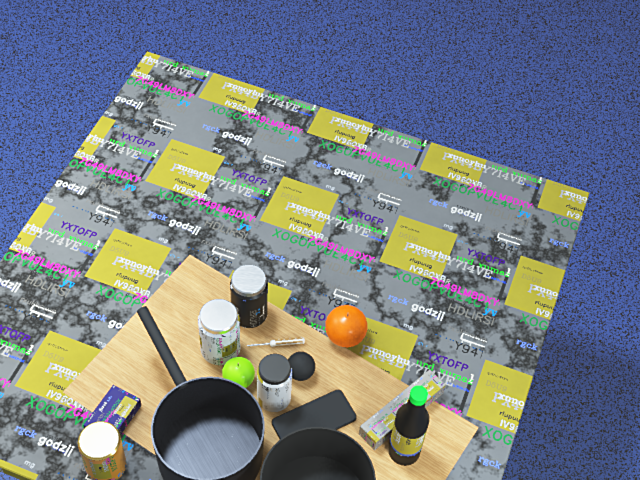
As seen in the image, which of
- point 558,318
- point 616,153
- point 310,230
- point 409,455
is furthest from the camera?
point 616,153

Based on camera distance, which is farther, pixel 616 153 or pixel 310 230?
pixel 616 153

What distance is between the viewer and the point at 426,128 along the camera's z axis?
3.46 m

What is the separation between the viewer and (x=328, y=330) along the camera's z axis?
2.07m

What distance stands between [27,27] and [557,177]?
1.86 m

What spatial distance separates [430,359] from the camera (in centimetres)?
210.3

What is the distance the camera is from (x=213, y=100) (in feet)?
8.15

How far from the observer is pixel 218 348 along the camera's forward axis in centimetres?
201.3

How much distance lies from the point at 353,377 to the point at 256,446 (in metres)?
0.24

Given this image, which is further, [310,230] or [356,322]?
[310,230]

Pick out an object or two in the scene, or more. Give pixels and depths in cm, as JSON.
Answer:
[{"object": "box", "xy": [385, 416], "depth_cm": 198.4}, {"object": "pot", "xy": [204, 423], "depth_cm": 199.5}]

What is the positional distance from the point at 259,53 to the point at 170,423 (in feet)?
6.29

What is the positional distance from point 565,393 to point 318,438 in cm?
121.3

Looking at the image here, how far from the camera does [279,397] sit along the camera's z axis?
6.458 ft

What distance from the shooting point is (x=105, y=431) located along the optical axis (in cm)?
186.2

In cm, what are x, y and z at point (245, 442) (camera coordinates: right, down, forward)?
(-13.9, 37.7, 197.6)

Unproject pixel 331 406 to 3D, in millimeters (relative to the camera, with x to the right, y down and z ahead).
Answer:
(22, 318, 2023)

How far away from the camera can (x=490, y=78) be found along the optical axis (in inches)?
142.06
